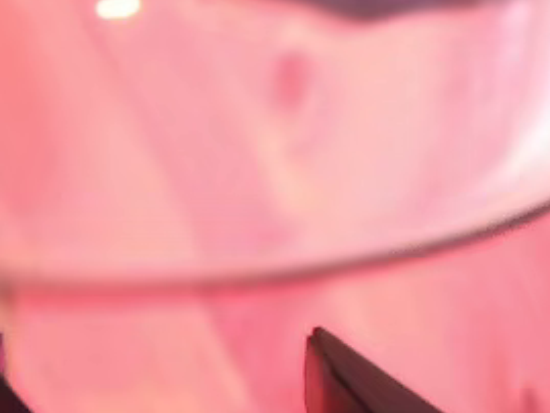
- How far off is point (105, 154) from whoever took this picture? No need to be exact.
- roughly 234 millimetres
- Camera distance of point (275, 330)? No need to be exact.
- roughly 254 millimetres
- i need the depth for point (493, 150)
No need to be exact.
- roughly 333 millimetres
- point (465, 109) vs point (221, 352), which is further away
- point (465, 109)
- In this picture, how far from the camera is point (109, 142)? No need to be exact.
- roughly 236 millimetres
- From where this photo was taken, how far away is point (268, 211)? No need to be exact.
- roughly 264 millimetres
